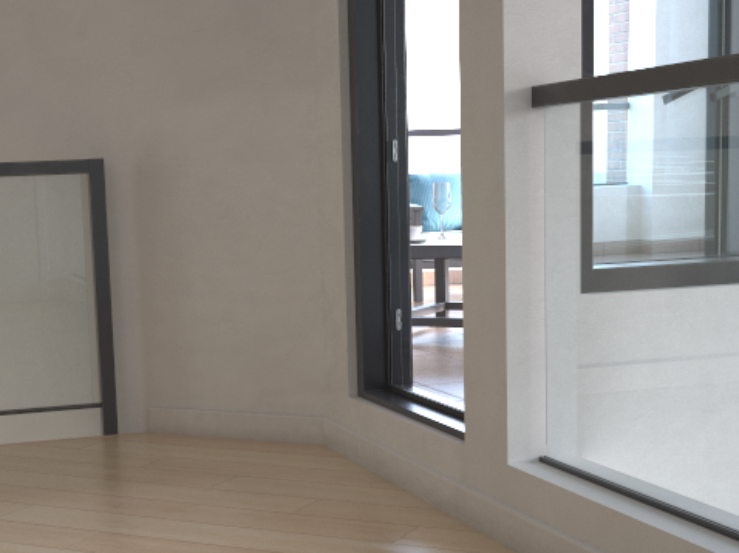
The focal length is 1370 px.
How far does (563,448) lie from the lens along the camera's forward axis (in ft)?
10.8

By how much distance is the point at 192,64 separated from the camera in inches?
188

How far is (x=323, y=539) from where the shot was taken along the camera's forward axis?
3.43 meters

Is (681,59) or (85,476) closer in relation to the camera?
(681,59)

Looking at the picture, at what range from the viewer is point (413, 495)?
3906 mm

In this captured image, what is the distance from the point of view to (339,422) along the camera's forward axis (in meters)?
4.54

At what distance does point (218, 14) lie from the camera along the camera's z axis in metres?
4.72

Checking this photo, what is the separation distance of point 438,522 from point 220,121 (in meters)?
1.79

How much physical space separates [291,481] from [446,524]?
693 millimetres

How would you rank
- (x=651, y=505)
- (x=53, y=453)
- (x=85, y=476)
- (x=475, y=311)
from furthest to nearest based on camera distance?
(x=53, y=453)
(x=85, y=476)
(x=475, y=311)
(x=651, y=505)

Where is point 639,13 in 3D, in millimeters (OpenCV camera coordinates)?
(669, -656, 3595)

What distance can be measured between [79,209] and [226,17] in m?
0.85

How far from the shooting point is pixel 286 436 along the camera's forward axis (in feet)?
15.5

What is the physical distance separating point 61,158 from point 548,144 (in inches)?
92.0

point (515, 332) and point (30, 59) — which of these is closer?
point (515, 332)

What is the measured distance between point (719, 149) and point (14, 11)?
10.5 feet

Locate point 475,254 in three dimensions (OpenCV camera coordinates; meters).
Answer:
(0.26, -0.05, 3.48)

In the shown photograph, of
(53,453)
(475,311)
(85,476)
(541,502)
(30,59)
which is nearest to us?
(541,502)

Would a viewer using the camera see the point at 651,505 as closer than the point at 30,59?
Yes

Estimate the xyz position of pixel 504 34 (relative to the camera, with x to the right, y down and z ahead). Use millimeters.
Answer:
(309, -557, 3287)

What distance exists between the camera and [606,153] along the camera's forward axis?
3054mm

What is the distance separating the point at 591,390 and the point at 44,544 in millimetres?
1422

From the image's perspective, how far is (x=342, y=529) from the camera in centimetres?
354
